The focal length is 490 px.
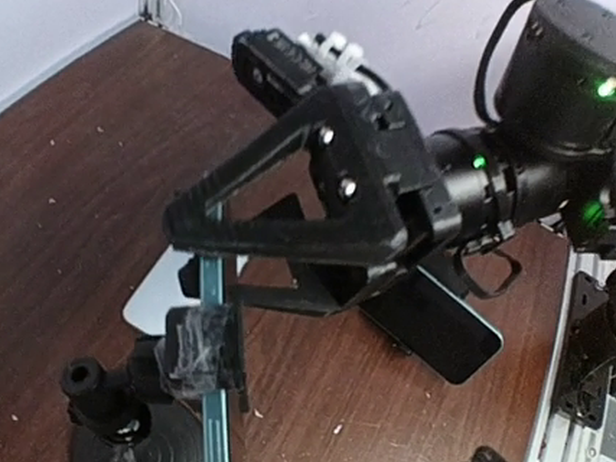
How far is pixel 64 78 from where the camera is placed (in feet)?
1.844

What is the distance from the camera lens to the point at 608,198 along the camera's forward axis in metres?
0.215

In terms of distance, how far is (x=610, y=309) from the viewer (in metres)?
0.430

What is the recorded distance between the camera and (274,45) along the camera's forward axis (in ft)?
0.744

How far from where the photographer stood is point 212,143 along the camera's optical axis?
0.548 meters

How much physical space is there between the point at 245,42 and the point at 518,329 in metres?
0.420

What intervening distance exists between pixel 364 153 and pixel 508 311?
1.347 ft

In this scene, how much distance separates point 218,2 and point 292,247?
63.8 centimetres

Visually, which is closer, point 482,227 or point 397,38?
point 482,227

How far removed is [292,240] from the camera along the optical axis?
158 millimetres

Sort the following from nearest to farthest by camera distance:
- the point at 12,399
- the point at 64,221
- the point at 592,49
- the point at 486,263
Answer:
1. the point at 592,49
2. the point at 12,399
3. the point at 64,221
4. the point at 486,263

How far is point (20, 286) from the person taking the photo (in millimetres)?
395

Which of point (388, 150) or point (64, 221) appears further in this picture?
point (64, 221)

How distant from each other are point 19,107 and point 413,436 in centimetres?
57.6

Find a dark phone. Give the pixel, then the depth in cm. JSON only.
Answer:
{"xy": [436, 324], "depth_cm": 40.7}

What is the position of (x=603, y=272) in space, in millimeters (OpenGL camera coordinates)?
(391, -55, -561)

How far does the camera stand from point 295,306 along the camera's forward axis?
0.782ft

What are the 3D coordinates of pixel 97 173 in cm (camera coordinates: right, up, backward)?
(-22.7, 6.1, -48.8)
